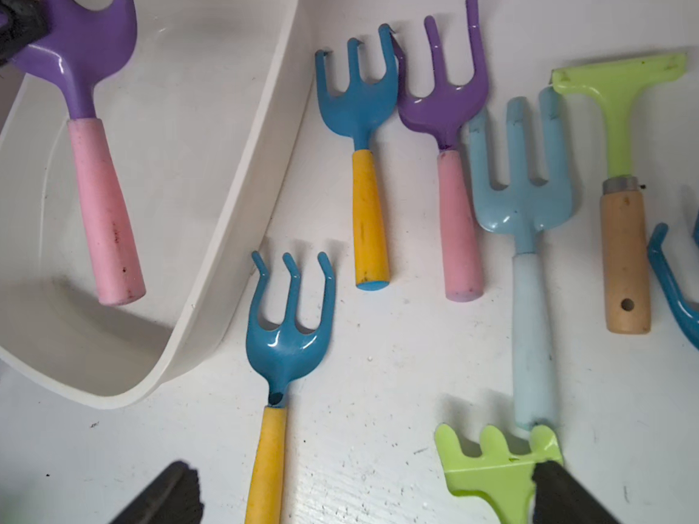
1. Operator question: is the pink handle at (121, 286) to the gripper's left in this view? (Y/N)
Y.
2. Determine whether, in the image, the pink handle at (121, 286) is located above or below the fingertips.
Above.
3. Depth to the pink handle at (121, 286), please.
Approximately 7.8 inches.
